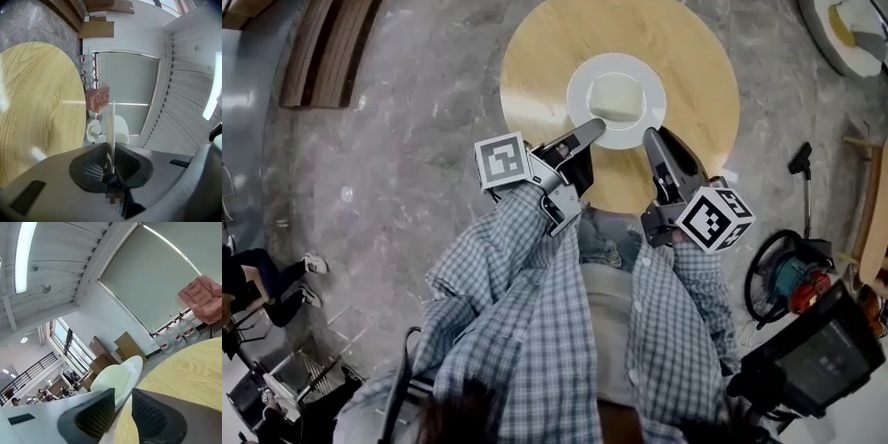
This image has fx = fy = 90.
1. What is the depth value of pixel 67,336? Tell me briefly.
Roughly 4.87 m from the viewpoint.
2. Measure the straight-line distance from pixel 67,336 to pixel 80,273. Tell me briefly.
Just about 3.45 m.
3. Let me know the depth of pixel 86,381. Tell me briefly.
2.84 m.
